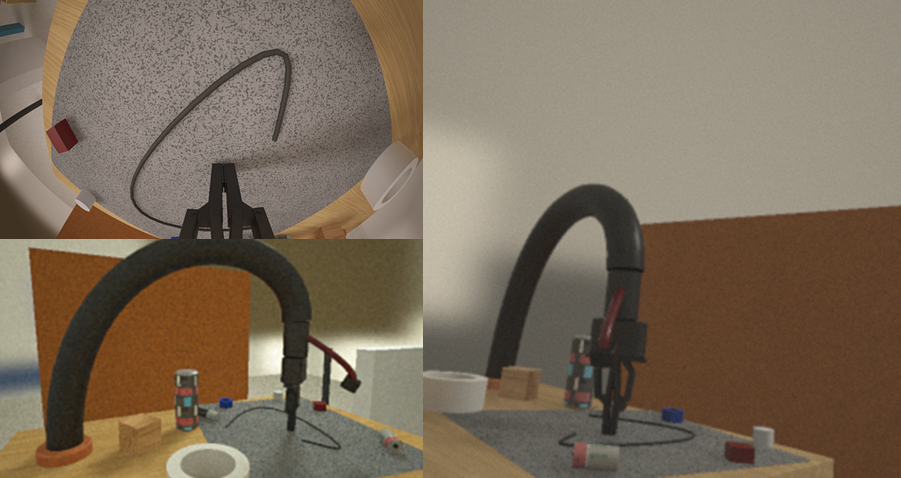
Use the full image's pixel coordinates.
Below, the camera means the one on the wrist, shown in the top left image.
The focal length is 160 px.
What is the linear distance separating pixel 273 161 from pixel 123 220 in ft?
0.93

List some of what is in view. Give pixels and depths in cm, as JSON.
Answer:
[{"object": "cylinder", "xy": [85, 199], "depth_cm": 17.8}, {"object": "block", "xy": [61, 136], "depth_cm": 11.9}]

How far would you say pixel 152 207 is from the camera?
18.6cm

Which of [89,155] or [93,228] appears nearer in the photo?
[89,155]

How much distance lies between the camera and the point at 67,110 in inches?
4.90

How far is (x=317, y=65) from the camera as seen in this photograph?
9.7 cm

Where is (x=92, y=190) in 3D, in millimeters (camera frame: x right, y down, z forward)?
(-192, 115, 188)

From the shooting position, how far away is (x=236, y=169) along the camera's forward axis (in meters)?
0.14

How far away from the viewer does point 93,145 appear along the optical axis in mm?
142

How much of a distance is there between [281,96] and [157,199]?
18.2 cm

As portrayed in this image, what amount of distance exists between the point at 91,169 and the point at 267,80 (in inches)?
8.92

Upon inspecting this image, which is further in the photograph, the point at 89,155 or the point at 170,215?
the point at 170,215

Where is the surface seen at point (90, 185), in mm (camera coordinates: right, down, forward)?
(-189, 103, 182)

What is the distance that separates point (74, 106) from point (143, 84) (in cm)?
9.2

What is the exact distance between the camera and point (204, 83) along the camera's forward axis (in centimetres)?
10.8

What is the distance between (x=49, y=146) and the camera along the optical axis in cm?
15.6

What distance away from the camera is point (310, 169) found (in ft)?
0.47
